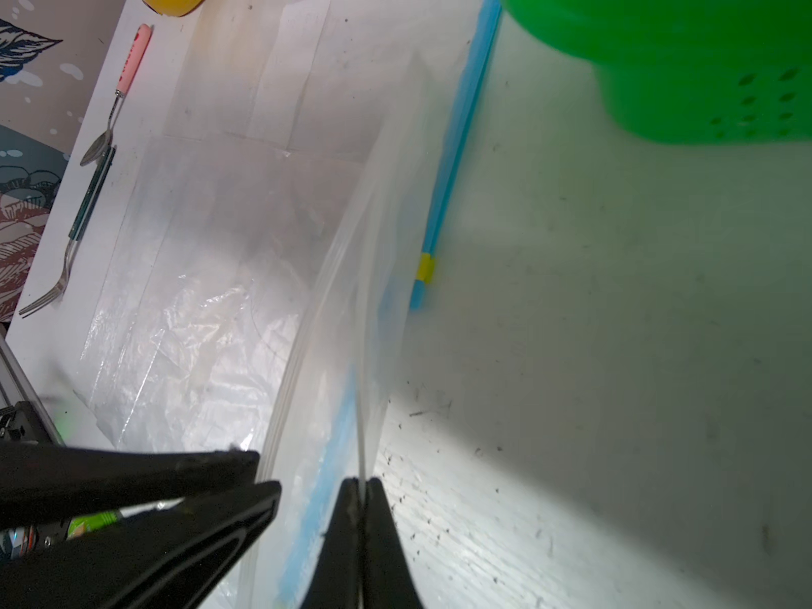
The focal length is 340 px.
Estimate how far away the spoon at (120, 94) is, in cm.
39.4
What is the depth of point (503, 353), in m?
0.159
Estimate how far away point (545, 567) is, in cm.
13.7
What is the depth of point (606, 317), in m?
0.142
